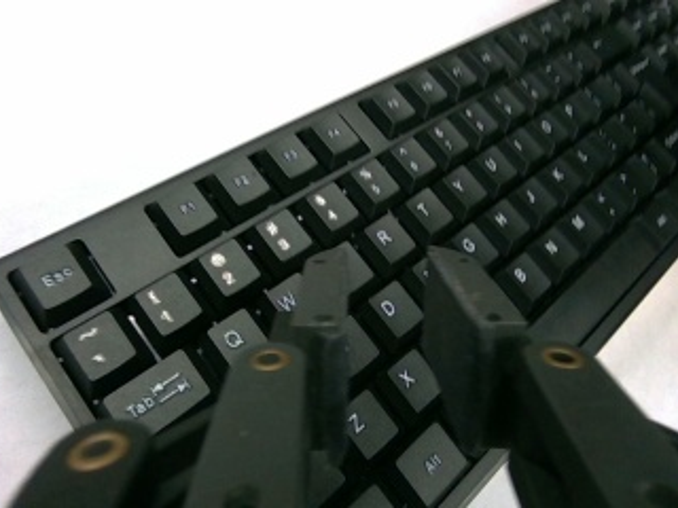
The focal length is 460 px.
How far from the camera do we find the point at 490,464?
0.12 m

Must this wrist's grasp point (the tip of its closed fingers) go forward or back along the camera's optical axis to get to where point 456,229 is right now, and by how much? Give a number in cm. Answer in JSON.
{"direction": "forward", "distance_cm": 4.7}

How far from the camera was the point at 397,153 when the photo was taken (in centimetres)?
16.3

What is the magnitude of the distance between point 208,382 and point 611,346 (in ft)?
0.49

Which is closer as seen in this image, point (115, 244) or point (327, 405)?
point (327, 405)

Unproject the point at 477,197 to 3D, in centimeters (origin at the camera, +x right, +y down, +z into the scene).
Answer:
(5.0, -2.0, 16.3)

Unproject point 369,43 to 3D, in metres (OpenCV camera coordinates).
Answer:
(0.015, -0.100, 0.218)

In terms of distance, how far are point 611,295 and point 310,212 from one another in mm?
112

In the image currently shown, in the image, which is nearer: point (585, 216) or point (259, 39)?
point (585, 216)

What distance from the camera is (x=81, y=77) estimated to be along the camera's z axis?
0.568 ft

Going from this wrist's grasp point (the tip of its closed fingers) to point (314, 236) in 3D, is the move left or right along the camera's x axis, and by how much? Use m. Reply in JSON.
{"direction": "left", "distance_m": 0.020}

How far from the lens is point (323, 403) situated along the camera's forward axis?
7.5cm

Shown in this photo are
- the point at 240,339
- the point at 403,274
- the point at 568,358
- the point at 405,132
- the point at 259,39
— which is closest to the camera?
the point at 568,358

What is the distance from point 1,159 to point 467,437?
164 mm

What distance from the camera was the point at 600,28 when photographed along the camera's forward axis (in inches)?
9.29

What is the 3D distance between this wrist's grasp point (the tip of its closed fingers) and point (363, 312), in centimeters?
2.7

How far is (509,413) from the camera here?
7.5 centimetres

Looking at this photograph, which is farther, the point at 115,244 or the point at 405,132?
the point at 405,132

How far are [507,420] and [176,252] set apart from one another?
99mm

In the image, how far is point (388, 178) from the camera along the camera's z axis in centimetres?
15.7

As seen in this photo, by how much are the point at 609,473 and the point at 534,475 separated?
1.9cm

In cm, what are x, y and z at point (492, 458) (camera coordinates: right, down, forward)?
(4.0, 5.4, 11.9)

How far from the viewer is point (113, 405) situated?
0.365 ft

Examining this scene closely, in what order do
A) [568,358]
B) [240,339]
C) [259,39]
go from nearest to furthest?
[568,358], [240,339], [259,39]

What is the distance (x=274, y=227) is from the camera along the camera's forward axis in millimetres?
140

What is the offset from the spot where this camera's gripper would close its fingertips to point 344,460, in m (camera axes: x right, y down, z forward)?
(-0.011, 0.047, 0.008)

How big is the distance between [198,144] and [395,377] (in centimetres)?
11.0
